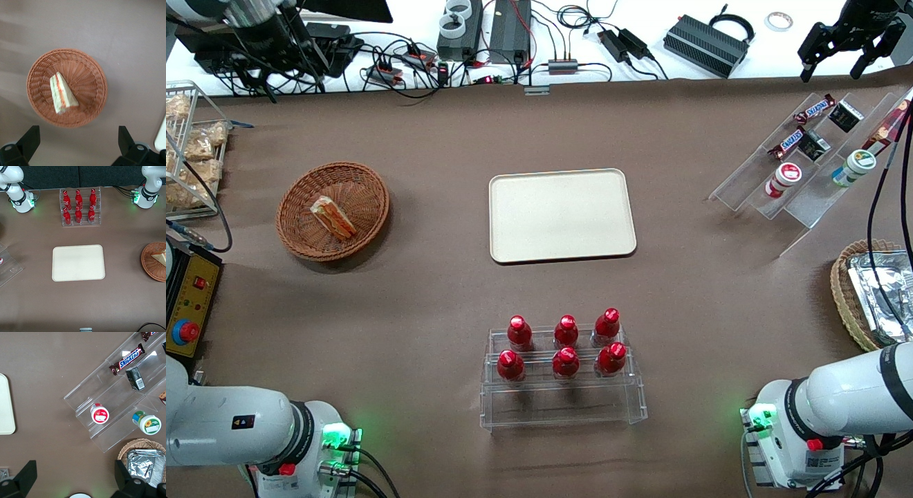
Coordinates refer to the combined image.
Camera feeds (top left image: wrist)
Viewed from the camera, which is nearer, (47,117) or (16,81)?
(47,117)

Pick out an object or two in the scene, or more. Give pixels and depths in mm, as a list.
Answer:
- sandwich [62, 93]: 442 mm
- basket [89, 69]: 501 mm

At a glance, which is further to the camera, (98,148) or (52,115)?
(98,148)

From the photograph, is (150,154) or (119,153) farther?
(119,153)

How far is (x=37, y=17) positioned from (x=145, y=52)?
1.357 feet

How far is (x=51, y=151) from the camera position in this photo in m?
0.602

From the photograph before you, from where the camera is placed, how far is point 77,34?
49.4 centimetres

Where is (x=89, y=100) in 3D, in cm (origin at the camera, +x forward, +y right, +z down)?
(52.3, 2.7, 6.7)

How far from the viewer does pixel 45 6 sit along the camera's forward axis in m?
0.487

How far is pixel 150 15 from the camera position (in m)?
0.459

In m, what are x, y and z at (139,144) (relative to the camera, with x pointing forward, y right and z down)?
(0.103, 0.045, 0.050)

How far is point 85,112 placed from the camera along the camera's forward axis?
0.521m

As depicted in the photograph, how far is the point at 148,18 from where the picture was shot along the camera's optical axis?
46.1 centimetres

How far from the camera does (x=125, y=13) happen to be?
0.465 m

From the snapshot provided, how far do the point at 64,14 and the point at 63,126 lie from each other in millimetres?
409

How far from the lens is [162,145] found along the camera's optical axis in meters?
0.543

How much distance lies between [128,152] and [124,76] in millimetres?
437

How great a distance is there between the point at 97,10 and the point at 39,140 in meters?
0.464
